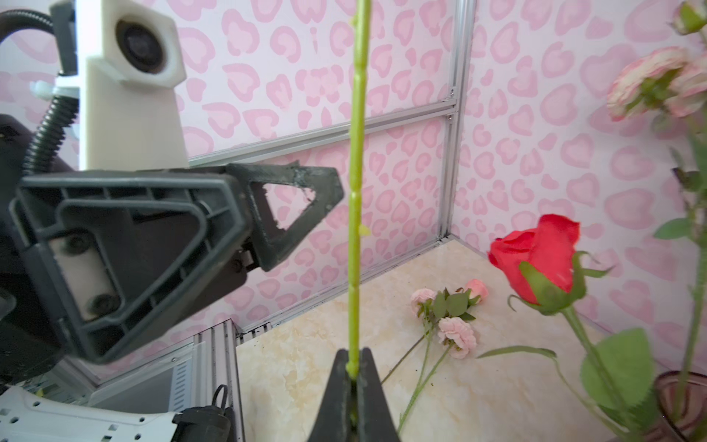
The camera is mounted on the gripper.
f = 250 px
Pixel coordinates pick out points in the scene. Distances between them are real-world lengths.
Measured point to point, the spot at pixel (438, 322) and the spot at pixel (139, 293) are 22.2 in apart.
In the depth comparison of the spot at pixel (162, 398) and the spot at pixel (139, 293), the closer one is the spot at pixel (139, 293).
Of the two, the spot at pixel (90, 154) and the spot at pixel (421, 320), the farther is the spot at pixel (421, 320).
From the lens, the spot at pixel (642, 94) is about 11.6 in away.
